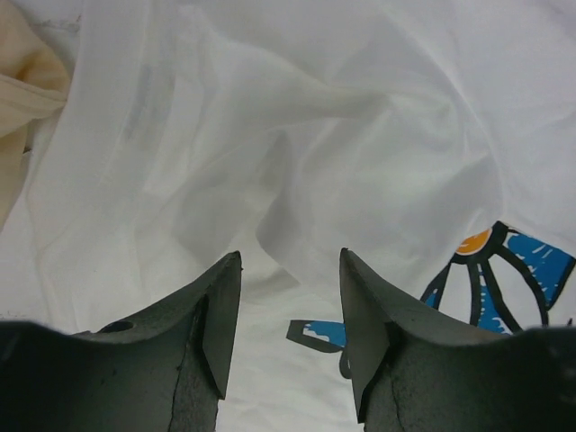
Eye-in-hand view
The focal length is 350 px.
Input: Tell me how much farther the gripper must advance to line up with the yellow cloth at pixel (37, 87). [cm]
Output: 4.4cm.
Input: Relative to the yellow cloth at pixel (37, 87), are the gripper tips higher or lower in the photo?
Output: Lower.
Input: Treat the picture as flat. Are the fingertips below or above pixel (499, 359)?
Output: Above.
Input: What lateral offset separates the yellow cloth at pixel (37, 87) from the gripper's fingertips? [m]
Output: Left by 0.097m.
